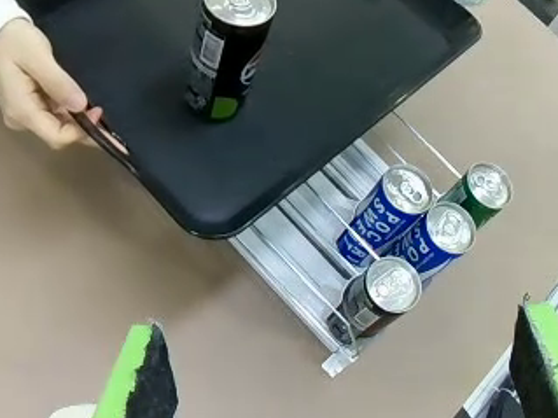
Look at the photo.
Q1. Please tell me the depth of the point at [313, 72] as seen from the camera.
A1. 23.2 inches.

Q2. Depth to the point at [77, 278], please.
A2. 23.6 inches.

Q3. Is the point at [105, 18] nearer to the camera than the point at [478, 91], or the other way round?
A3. The point at [105, 18].

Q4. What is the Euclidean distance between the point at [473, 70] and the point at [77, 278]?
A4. 24.4 inches.

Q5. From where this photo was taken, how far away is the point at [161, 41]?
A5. 22.3 inches.

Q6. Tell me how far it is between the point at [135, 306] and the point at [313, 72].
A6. 11.2 inches.

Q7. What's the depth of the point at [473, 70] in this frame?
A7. 34.7 inches.

